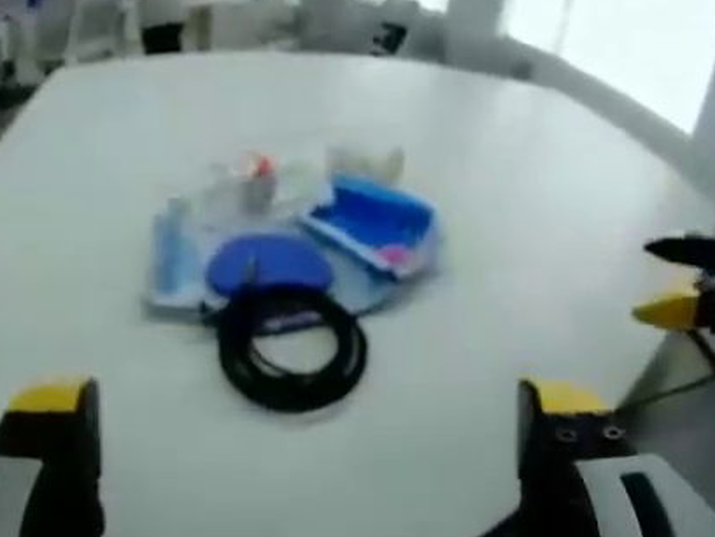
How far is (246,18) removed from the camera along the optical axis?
96.72 inches

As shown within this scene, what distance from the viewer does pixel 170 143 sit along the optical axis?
46.0cm

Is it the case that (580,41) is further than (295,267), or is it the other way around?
(580,41)

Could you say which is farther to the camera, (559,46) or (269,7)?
(269,7)

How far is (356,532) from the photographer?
18.6cm

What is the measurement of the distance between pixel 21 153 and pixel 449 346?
0.628 m

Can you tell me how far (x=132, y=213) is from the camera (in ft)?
1.114

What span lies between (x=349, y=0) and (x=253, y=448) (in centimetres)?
274.7

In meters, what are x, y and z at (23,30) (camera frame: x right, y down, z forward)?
(-2.687, -1.915, 1.616)

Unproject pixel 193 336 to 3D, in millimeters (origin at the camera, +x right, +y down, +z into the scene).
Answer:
(-122, 54, 260)

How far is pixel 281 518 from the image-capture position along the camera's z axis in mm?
183

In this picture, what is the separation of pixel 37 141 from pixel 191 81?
377 millimetres

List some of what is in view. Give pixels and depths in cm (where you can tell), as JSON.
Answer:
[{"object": "bench", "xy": [517, 223], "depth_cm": 49.1}, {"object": "black cable coil", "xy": [290, 346]}]

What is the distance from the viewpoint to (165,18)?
189.8 centimetres

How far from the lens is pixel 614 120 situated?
1.839 metres

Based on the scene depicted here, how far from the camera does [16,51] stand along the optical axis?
1.683m

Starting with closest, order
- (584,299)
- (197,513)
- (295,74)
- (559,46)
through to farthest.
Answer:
(197,513)
(584,299)
(295,74)
(559,46)

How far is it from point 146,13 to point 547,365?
2.860 meters
